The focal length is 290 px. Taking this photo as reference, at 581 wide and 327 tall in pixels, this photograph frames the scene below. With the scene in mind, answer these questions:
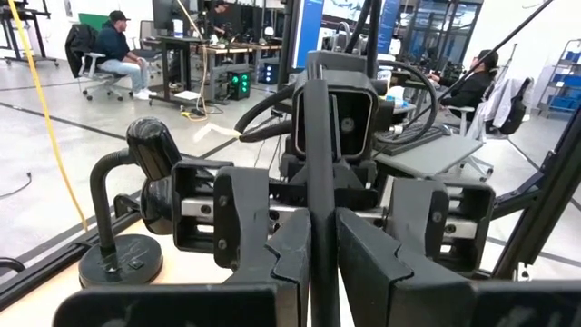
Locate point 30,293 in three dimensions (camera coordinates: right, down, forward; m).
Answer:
(-0.404, 0.196, 0.449)

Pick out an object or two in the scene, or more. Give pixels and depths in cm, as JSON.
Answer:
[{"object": "black pen", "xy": [317, 182], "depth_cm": 10.7}]

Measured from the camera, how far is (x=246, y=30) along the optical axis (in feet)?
17.373

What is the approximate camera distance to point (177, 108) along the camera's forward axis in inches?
169.89

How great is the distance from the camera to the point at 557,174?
0.450 metres

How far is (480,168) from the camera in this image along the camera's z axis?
3408mm

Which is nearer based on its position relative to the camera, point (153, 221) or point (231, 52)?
point (153, 221)

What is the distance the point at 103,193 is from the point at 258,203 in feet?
1.409

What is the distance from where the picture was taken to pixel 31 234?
173.4 cm

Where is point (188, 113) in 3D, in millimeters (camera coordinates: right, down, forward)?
(-1447, -727, 4064)

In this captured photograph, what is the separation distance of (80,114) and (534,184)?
14.453ft

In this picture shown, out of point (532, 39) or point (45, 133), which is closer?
point (45, 133)

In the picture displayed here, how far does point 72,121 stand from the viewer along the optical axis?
11.149 feet

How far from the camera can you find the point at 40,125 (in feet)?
10.429

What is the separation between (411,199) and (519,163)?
455.3cm

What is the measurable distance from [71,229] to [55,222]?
0.144 m

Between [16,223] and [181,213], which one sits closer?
[181,213]

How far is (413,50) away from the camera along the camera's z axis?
17.623 ft
